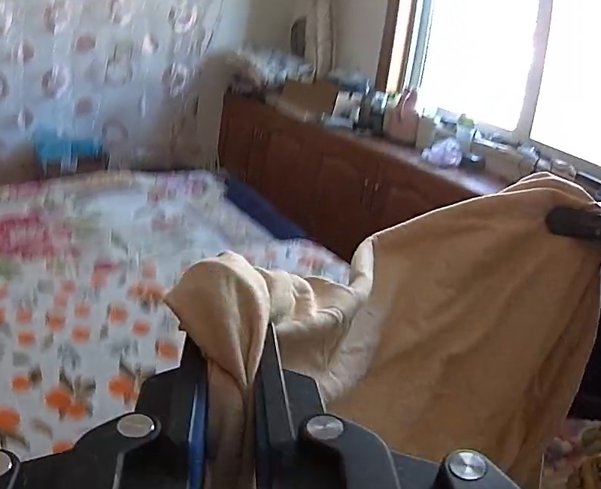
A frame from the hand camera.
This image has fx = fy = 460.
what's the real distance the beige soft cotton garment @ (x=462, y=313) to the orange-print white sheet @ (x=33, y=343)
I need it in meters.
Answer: approx 0.411 meters
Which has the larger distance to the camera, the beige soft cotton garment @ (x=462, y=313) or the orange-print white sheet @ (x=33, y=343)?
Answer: The orange-print white sheet, it's more distant.
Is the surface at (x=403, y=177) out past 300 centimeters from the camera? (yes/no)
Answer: No.
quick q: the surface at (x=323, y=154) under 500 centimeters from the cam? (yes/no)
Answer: Yes.
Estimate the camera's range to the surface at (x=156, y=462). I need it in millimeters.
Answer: The camera is 70 millimeters from the surface at (x=156, y=462).
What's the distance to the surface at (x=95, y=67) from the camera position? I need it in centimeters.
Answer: The camera is 192.9 centimeters from the surface at (x=95, y=67).
